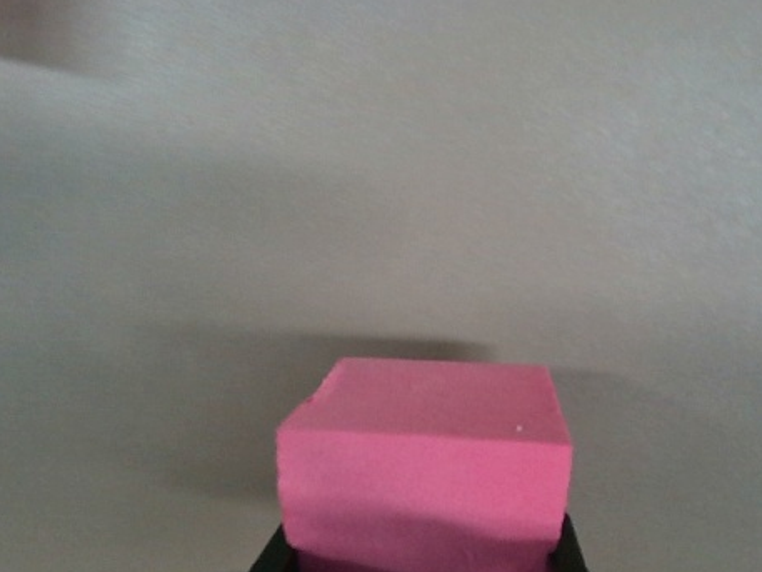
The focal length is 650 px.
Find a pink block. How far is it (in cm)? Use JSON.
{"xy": [424, 471], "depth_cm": 13.1}
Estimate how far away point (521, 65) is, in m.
0.203
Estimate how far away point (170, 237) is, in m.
0.211
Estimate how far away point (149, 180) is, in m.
0.207
